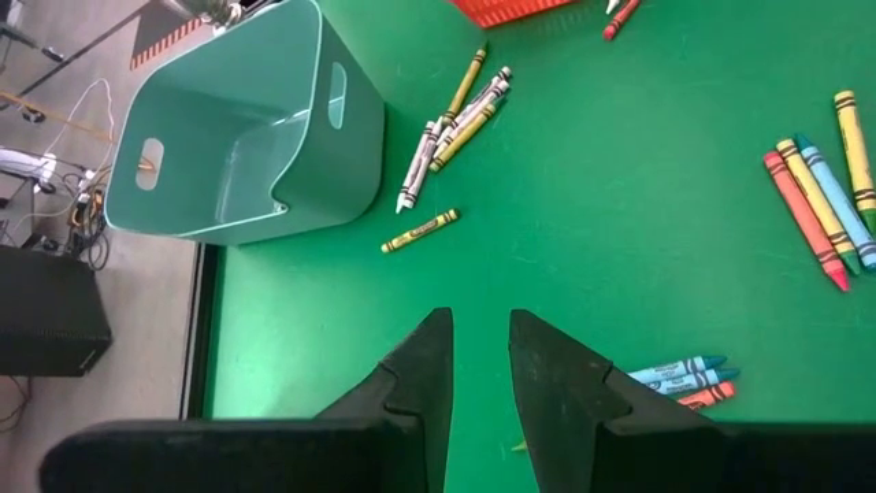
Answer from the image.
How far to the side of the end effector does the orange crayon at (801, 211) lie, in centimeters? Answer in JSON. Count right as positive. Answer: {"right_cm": 20.5}
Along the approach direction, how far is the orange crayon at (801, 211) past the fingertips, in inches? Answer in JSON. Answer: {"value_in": 6.3}
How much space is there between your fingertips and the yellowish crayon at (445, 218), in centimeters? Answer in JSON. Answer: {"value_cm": 27.6}
